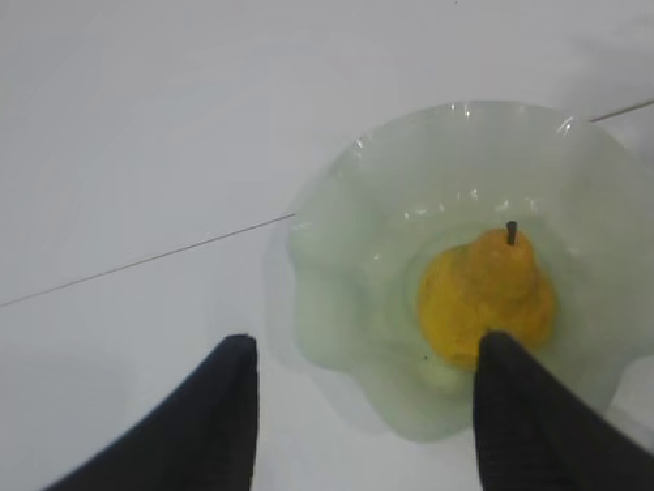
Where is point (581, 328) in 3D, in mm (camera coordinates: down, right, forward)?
(47, 144, 364)

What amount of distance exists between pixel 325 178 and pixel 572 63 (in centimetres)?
23.2

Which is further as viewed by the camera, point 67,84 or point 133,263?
point 67,84

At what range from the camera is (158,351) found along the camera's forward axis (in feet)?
1.42

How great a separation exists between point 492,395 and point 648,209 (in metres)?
0.29

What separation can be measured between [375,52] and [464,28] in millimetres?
79

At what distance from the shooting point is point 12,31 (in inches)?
27.00

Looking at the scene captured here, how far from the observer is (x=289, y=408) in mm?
391

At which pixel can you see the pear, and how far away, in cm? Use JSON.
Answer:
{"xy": [488, 295], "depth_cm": 32.3}

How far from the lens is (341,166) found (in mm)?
412

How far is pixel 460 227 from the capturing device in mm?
428

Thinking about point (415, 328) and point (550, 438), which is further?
point (415, 328)

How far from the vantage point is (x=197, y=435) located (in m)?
0.09

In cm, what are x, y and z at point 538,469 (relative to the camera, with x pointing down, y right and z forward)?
(2.9, 2.8, 8.6)

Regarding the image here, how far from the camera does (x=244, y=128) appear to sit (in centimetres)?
53.2

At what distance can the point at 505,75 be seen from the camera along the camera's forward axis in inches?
19.66

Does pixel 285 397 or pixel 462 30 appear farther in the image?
pixel 462 30

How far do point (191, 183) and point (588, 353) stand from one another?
317mm
